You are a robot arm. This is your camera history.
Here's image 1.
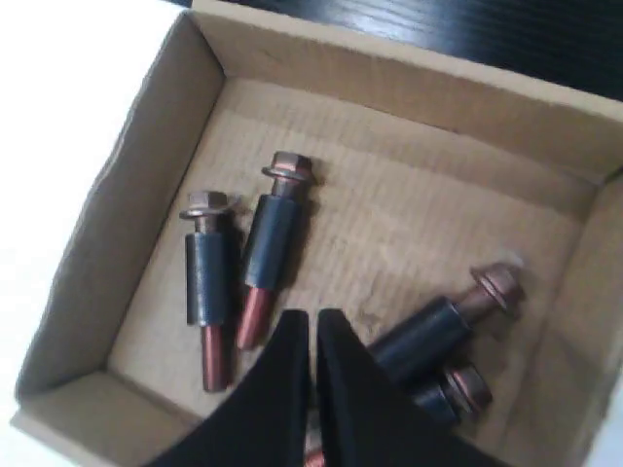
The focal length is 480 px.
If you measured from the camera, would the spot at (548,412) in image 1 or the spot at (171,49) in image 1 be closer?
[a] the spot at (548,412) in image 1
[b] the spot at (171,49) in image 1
a
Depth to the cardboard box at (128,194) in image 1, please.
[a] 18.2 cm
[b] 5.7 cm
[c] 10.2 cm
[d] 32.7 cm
a
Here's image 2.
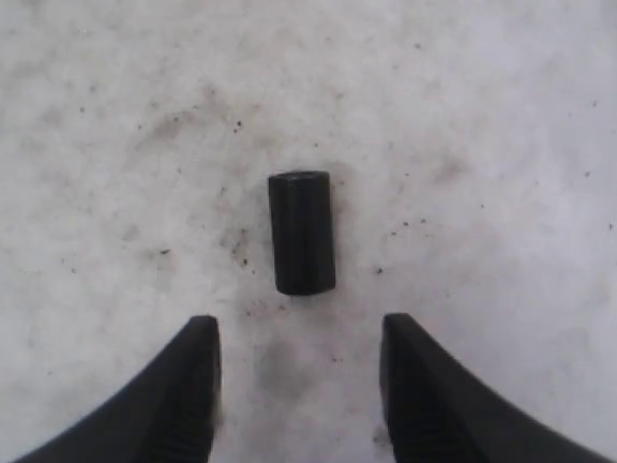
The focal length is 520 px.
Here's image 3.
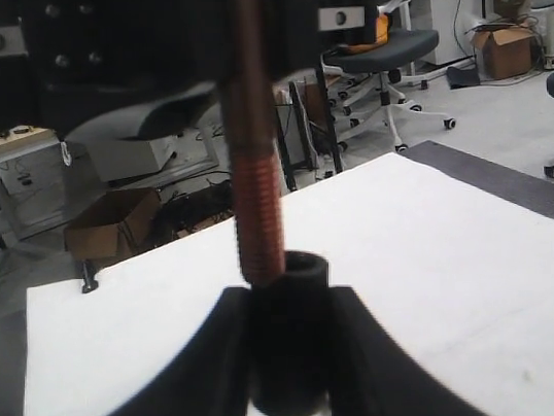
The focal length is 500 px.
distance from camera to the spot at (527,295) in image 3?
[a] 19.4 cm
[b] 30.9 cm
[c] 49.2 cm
c
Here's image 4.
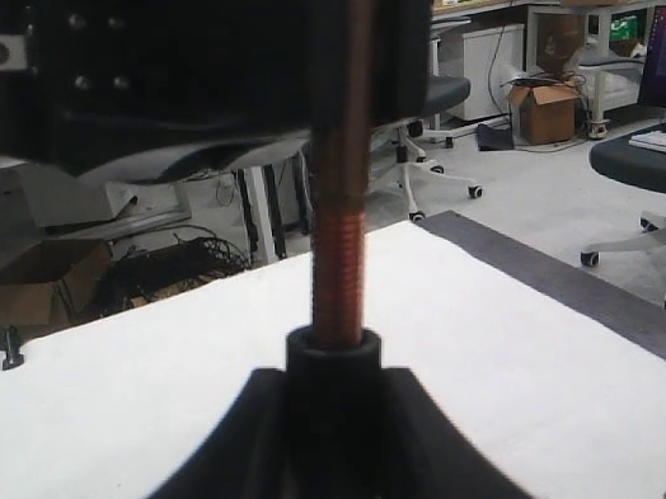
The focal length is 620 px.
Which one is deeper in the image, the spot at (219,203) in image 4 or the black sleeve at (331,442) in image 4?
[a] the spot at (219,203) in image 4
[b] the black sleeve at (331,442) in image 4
a
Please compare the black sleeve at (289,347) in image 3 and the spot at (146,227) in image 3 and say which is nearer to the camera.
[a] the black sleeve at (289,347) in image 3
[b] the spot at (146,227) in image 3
a
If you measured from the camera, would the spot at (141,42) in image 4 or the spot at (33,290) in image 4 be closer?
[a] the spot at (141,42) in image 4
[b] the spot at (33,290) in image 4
a
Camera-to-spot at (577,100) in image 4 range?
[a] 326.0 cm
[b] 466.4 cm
a
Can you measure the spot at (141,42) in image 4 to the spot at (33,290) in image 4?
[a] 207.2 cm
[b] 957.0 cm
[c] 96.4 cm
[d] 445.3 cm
a
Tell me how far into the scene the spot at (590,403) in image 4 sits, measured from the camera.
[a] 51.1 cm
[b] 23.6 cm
a
